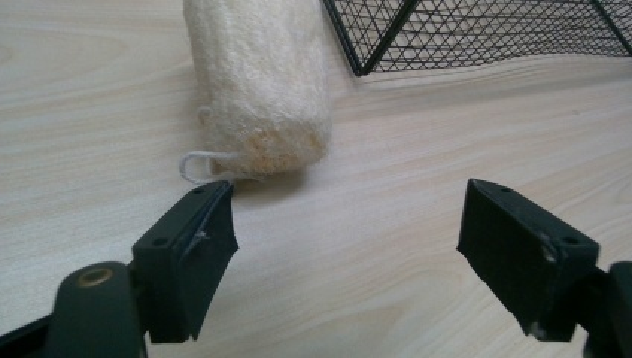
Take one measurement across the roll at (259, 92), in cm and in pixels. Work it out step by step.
Actual span ≈ 5.5 cm
Opposite edges: (198, 92), (330, 92)
Apparent span = 330 - 198 = 132 px
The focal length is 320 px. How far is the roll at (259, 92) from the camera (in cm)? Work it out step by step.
Depth = focal length · actual span / apparent span = 320 · 5.5 / 132 = 13.3 cm
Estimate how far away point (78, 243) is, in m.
0.14
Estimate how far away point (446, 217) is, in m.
0.20
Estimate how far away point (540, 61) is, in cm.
29.7
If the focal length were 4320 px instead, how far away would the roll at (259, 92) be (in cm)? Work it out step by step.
Depth = focal length · actual span / apparent span = 4320 · 5.5 / 132 = 180.0 cm
